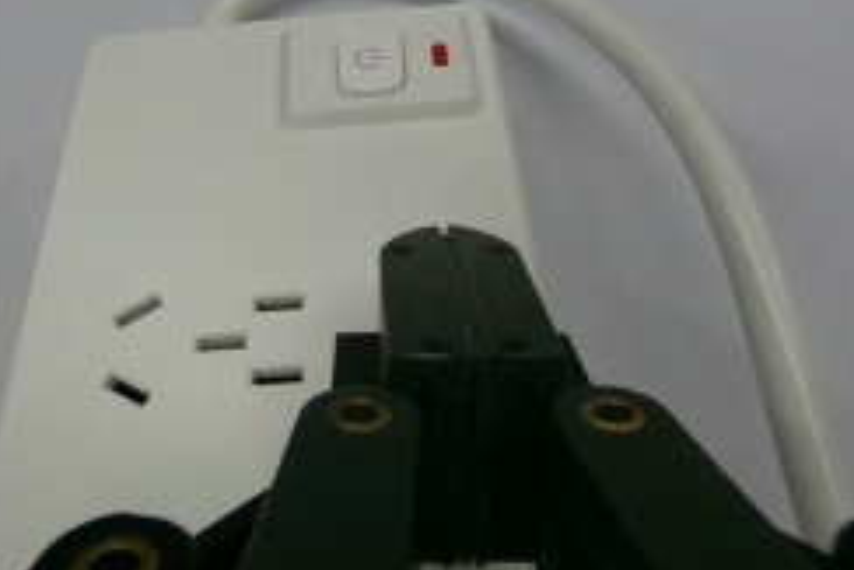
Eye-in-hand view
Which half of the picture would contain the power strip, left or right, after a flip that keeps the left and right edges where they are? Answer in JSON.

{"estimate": "left"}

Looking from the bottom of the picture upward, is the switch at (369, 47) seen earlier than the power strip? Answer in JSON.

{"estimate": "no"}

